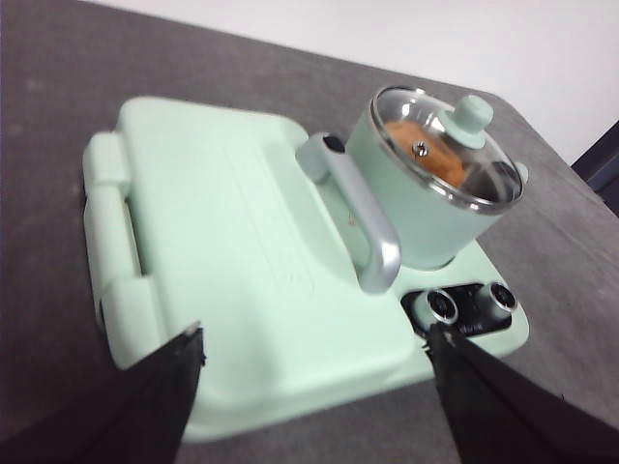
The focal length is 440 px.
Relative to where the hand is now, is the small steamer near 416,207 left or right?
Right
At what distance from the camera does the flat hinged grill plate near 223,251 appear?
About 27.9 centimeters
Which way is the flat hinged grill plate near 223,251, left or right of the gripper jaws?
Left
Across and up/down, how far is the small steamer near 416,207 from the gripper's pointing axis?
Right: 7.9 centimeters / down: 3.3 centimeters
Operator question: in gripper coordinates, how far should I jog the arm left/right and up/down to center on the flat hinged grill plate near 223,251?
Left: 6.0 centimeters / down: 3.8 centimeters
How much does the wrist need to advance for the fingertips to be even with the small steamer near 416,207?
About 23.2 centimeters
